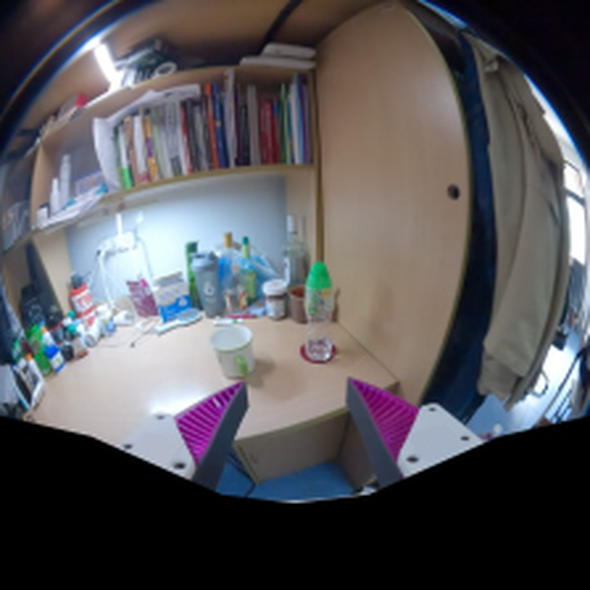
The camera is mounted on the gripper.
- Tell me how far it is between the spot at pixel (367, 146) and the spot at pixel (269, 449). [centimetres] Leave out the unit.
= 93.2
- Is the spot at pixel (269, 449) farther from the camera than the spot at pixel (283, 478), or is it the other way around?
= spot at pixel (283, 478)
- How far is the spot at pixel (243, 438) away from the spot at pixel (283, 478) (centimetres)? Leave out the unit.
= 78.5
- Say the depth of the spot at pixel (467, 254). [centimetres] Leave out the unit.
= 26.7
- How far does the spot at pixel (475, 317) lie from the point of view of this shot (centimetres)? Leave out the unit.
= 31.6
